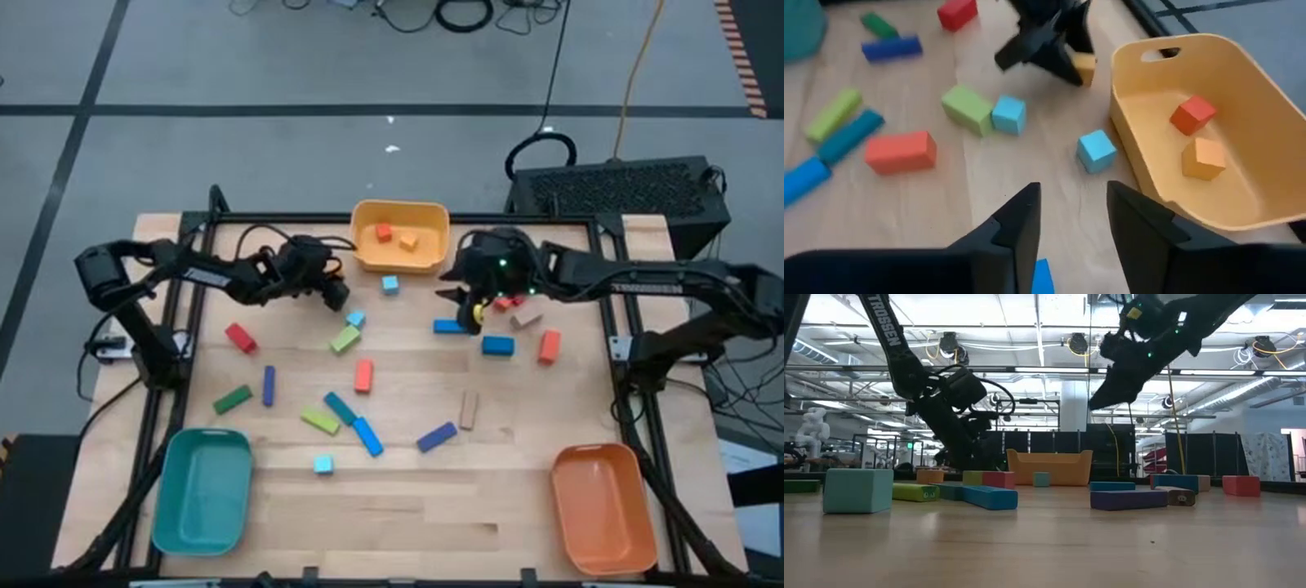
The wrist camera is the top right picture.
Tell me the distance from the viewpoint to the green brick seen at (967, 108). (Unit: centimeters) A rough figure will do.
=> 30 cm
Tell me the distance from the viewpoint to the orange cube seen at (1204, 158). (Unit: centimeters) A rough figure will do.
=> 26 cm
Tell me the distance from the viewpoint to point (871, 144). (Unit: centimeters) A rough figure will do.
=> 27 cm
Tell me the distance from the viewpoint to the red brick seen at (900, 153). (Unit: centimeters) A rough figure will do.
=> 26 cm
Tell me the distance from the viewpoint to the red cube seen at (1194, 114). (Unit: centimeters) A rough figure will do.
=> 29 cm
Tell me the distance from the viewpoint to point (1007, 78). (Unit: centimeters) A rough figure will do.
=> 36 cm
